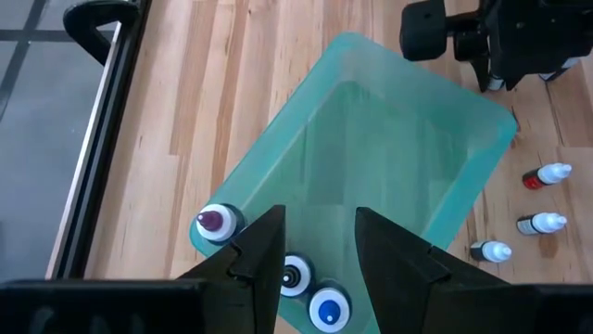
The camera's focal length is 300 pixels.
State which side of the image the green tray at [384, 140] should be moved toward to align with the gripper. Return JSON.
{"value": "left"}
the move from the blue cap at [328, 309] to the green tray at [384, 140] in camera left/right, up/down, forward/back? Answer in centimeters. Positive means left and up and forward. Return JSON.
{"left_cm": -7.5, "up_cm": 12.9, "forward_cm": 13.2}
